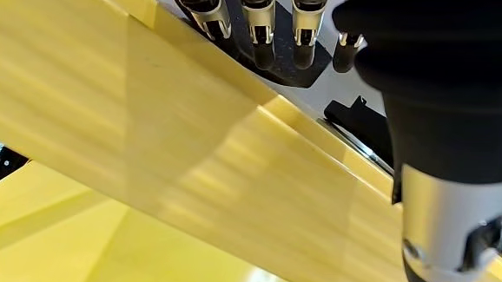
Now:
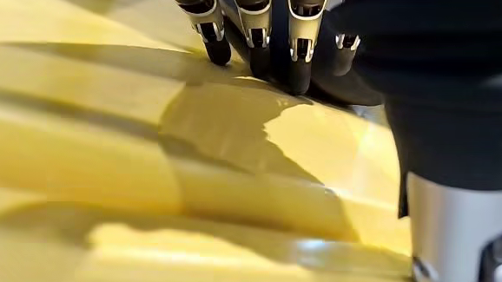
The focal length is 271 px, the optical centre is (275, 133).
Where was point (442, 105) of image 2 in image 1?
on the gripper
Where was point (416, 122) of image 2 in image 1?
on the gripper
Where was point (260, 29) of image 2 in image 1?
on the gripper
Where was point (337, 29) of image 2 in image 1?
on the gripper
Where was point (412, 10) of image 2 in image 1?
on the gripper
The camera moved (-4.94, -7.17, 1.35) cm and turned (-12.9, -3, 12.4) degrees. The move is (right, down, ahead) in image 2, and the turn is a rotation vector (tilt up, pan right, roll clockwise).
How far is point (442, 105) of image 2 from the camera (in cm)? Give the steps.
In image 1: it moves with the camera, so can't triangulate
Depth ~ 5.4 cm
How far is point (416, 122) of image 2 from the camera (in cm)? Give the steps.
In image 1: it moves with the camera, so can't triangulate
Depth ~ 5.9 cm
